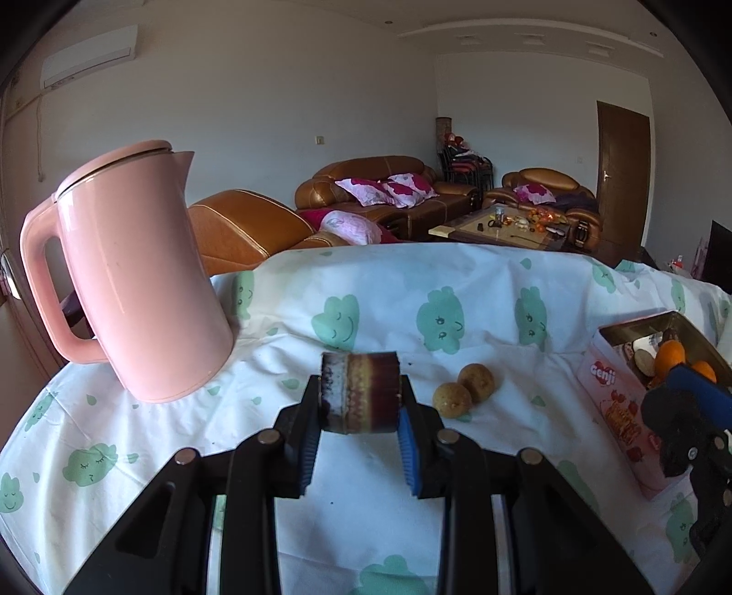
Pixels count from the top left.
i need the depth for the spot at (391, 465)
Give it in mm. Roughly is fine. Answer in JSON. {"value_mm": 148}
i need the depth for the desk at (412, 527)
Give it in mm. Roughly is fine. Answer in JSON. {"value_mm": 113}
i need the depth for the pink kettle at (137, 275)
Give it in mm. Roughly is fine. Answer in JSON. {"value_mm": 163}
i need the depth for the spot at (270, 193)
Give it in mm. Roughly is fine. Answer in JSON. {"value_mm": 2233}
i need the depth for the spot at (472, 127)
Give it in mm. Roughly is fine. Answer in JSON. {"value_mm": 3390}
